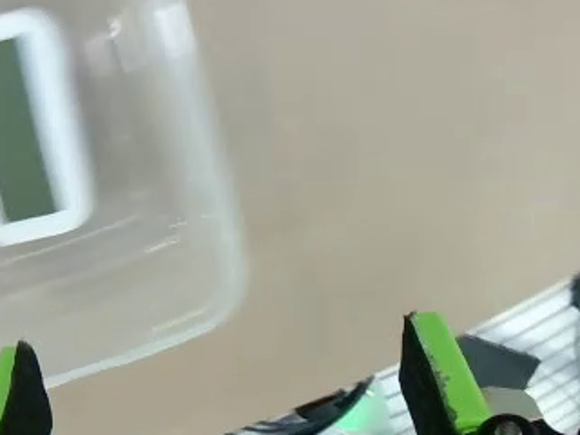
the spot at (403, 178) distance from viewpoint: 490mm.
Distance (the spot at (403, 178), the spot at (524, 251)): 143mm.
the spot at (270, 345) vs the spot at (44, 67) depth delta: 160mm.
distance from camera to the spot at (501, 379): 753mm.
the spot at (524, 251) depth value: 545mm.
the spot at (408, 136) camera depth: 480mm.
depth reading for the spot at (568, 118): 516mm.
